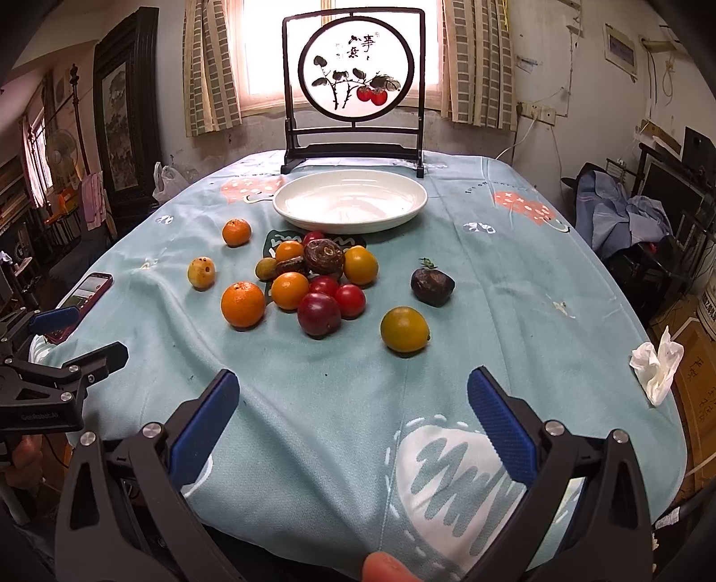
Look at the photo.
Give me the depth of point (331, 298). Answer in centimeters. 24.7cm.
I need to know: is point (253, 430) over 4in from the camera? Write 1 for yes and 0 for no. 1
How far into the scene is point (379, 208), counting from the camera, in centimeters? 44.6cm.
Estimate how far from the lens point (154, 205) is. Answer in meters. 1.239m.
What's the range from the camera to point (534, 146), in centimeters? 99.5cm.
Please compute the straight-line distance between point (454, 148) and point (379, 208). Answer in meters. 0.977m.
